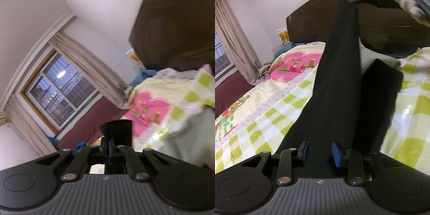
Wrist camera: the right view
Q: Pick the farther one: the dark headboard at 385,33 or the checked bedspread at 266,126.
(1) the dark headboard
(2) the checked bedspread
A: 1
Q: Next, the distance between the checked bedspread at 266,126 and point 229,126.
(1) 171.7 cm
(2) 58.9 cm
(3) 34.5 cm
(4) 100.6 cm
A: 3
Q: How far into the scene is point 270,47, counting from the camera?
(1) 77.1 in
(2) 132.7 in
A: 1
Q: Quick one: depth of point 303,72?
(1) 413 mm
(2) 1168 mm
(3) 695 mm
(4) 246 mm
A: 3
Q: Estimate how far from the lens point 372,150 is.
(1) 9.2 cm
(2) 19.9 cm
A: 2
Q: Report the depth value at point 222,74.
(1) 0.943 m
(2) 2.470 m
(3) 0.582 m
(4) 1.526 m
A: 4
